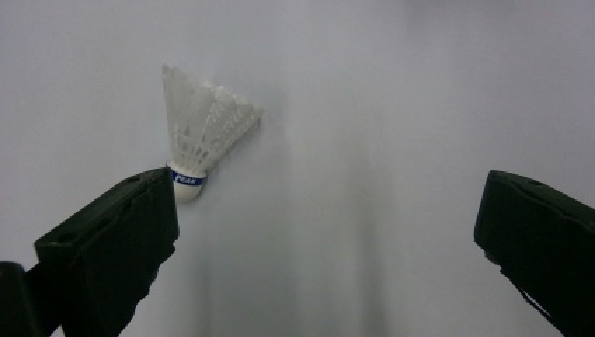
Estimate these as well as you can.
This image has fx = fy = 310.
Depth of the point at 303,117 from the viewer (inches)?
Around 8.1 inches.
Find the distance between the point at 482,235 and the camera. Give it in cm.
It's roughly 8.6 centimeters from the lens.
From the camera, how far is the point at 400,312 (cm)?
The point at 400,312 sits about 17.4 centimeters away.
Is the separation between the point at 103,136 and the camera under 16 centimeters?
No.
